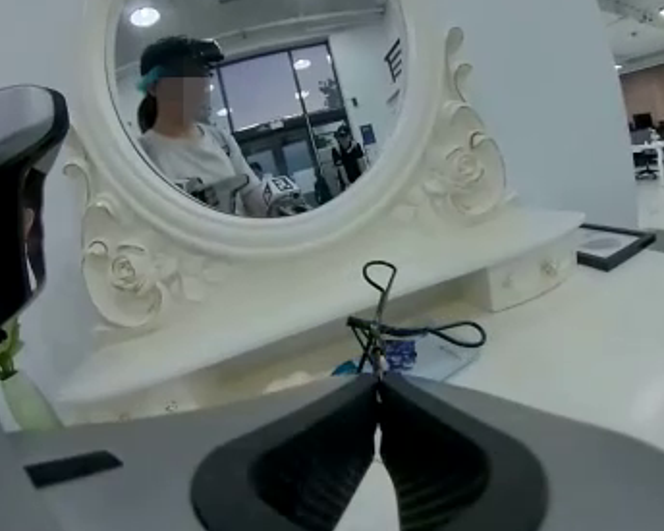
How far off is point (149,257) from point (134,215), in m?
=> 0.059 m
Which one's nearer, point (466,362) or point (251,319)?
=> point (466,362)
How far is point (134,215) from where the picture was taken, in m?
=> 0.357 m
Depth estimate for point (234,267), please. Answer in m.
=> 0.396 m
What depth does the camera see point (209,238) at, in m?
=> 0.377 m
Tell me which of point (149,257) and point (539,253) sits nearer to the lens.
=> point (539,253)
How much distance lies between point (234,267) and point (466,362), point to point, in m?
=> 0.311 m
Estimate the real-world distance between point (539,253) and point (251,319). Answer in m.
=> 0.371 m
